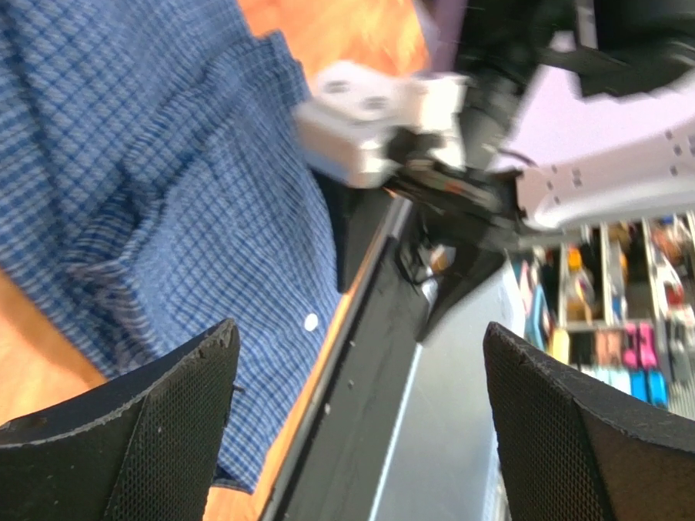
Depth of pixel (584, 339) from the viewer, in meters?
4.215 m
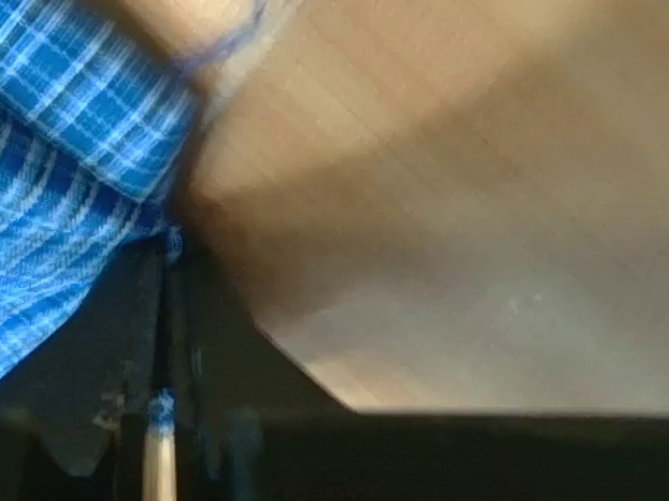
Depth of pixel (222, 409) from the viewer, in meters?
0.083 m
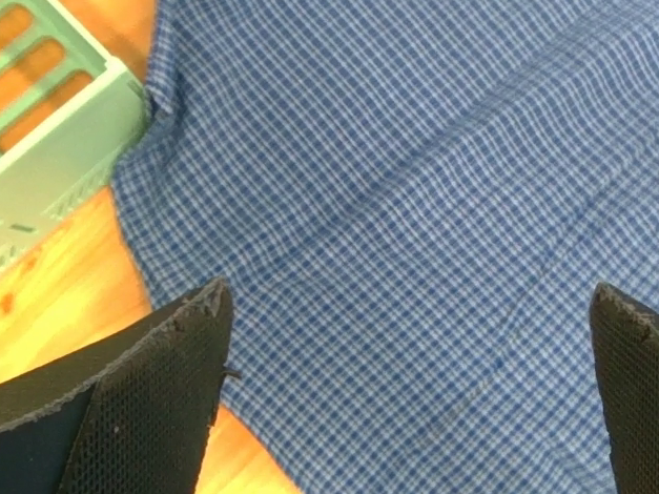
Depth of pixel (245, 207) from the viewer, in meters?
0.359 m
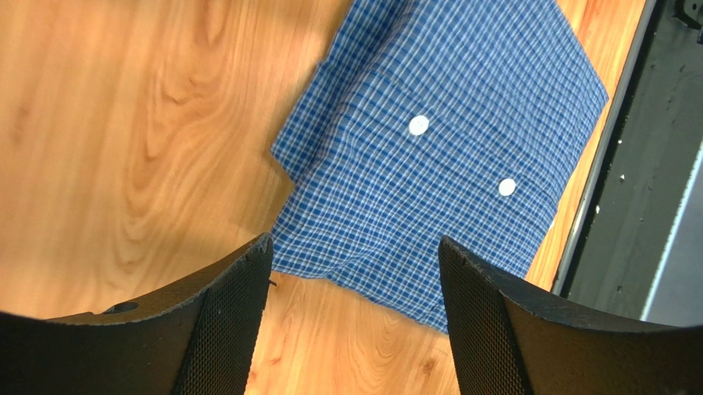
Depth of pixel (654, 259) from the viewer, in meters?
0.399 m
